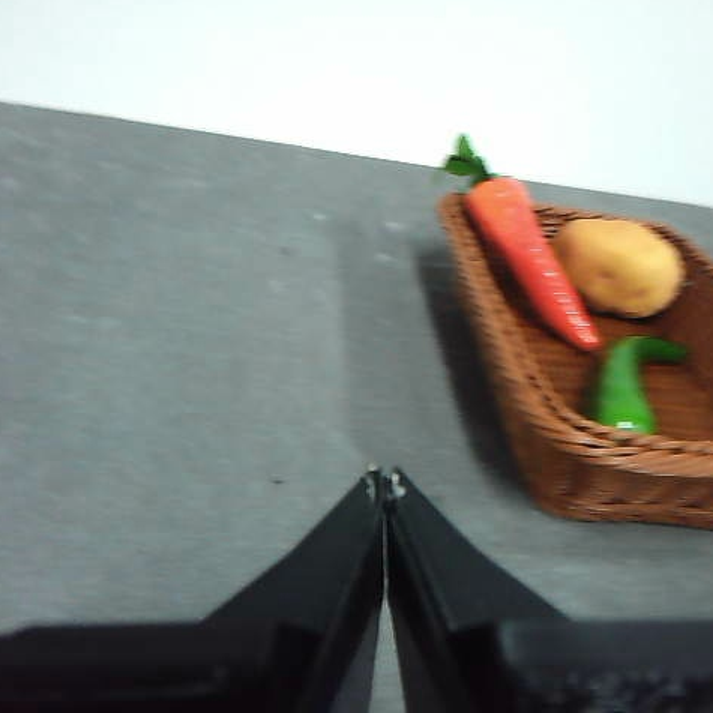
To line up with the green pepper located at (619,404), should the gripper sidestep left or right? right
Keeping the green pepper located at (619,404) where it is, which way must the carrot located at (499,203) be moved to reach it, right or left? right
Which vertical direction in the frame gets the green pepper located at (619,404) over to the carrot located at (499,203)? up
